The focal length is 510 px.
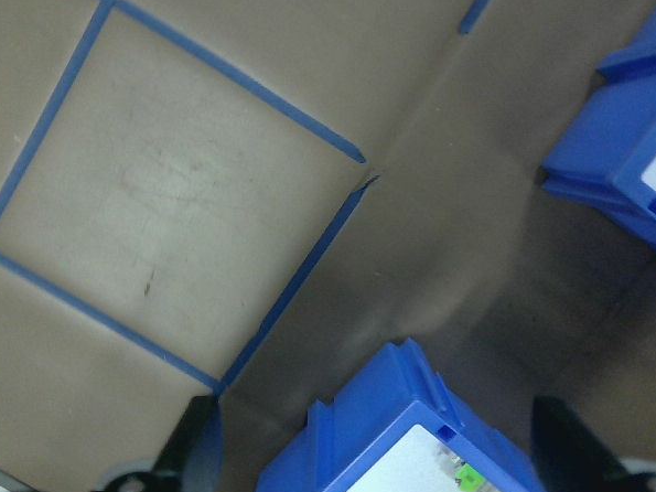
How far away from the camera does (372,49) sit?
39.6 cm

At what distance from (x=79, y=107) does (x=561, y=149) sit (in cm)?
38.2

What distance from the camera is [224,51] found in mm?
395

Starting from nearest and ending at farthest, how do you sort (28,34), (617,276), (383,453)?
(383,453), (28,34), (617,276)

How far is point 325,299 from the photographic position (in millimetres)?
434

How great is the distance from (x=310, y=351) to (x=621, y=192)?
26.6cm

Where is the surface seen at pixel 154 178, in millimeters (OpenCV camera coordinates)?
(-141, -55, 414)

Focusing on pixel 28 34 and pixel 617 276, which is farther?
pixel 617 276

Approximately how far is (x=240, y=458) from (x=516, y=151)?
357 mm

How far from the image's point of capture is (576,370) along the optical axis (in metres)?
0.446

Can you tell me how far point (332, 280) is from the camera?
16.94 inches

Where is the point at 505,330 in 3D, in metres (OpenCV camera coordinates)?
(0.152, 0.072, 0.439)

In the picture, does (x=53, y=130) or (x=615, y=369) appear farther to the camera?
(x=615, y=369)

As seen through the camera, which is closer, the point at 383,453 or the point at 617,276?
the point at 383,453

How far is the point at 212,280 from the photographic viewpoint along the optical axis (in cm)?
43.0

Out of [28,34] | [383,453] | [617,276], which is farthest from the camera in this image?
[617,276]

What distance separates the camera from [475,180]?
41.5cm

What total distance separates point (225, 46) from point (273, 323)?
0.748ft

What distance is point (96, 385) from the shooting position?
0.448 metres

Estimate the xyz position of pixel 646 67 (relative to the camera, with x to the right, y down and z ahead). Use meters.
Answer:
(0.221, -0.124, 0.354)

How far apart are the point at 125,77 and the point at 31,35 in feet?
0.255

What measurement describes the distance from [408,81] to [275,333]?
0.235m

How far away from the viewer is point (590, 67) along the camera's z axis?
1.310 ft
